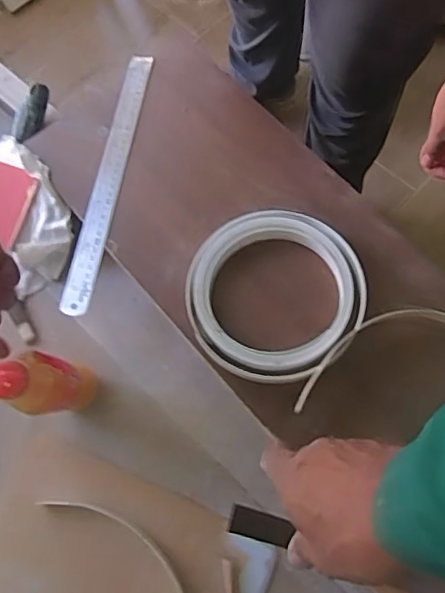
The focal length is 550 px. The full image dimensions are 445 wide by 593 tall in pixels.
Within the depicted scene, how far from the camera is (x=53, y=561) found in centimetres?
56.1

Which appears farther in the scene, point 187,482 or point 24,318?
point 24,318

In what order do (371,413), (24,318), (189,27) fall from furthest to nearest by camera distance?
(189,27), (24,318), (371,413)

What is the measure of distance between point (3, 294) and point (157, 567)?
11.41 inches

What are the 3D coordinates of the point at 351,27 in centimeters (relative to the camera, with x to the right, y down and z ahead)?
(12.7, -26.5, 51.8)

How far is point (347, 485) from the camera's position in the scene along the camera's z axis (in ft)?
1.074

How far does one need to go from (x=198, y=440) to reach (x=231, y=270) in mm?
182

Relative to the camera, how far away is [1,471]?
1.949 feet

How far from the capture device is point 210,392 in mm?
610

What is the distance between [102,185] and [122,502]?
1.103ft

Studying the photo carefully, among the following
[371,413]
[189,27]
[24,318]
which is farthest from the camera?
[189,27]

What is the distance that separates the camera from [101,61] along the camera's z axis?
1350 mm

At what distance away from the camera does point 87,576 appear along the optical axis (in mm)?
554

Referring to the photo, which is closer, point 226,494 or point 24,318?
point 226,494

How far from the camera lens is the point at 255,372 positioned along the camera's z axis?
0.526 metres

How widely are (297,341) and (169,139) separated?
0.922 feet

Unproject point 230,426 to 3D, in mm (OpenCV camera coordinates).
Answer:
(10, 136, 592)

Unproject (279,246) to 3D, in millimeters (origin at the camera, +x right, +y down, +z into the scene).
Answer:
(60, -52, 569)

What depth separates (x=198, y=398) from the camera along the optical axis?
61.1cm

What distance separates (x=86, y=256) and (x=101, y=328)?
8.7cm

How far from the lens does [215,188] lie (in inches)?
23.99

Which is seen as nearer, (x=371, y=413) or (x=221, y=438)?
(x=371, y=413)

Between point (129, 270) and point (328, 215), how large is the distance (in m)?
0.222
